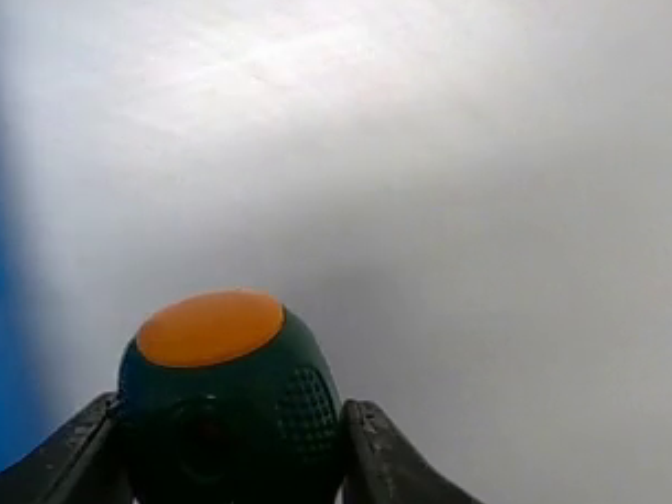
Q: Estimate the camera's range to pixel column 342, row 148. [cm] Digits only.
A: 24.6
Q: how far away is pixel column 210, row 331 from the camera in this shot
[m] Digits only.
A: 0.135
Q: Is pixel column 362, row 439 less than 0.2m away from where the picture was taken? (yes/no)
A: Yes
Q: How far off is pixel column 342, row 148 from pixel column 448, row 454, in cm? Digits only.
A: 9.5
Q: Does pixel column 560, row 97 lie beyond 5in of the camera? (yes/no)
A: Yes
